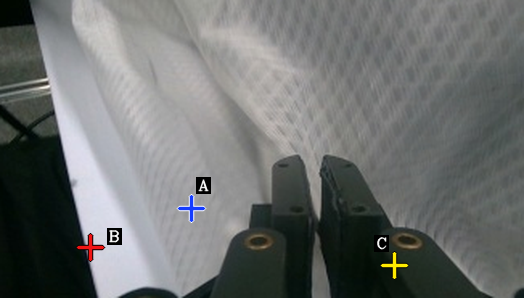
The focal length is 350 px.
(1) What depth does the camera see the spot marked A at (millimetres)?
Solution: 167mm.
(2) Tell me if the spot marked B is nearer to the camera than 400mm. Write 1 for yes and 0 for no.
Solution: 1
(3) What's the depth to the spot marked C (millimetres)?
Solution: 59mm.
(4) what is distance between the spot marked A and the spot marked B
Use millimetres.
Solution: 69mm.
